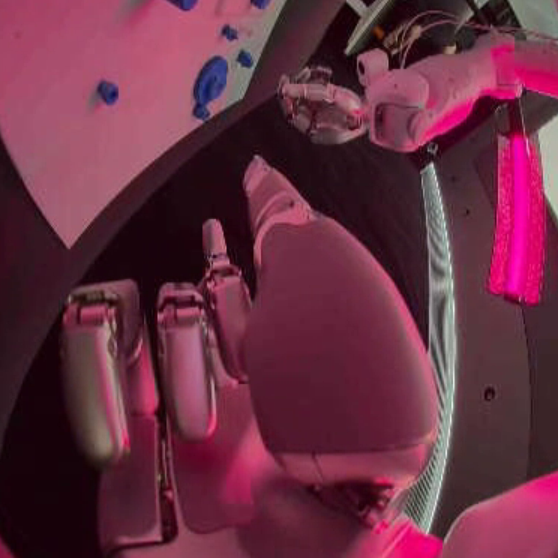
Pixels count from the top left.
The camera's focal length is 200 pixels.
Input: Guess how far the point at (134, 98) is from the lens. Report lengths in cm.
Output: Approximately 13.1 cm
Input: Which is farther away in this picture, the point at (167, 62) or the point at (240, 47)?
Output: The point at (240, 47)
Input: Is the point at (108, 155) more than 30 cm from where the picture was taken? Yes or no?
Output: No
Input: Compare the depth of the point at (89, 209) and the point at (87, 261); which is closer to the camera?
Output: The point at (89, 209)
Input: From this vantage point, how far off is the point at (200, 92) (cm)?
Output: Approximately 20.8 cm
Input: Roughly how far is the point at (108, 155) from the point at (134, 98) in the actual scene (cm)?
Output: Approximately 5.5 cm
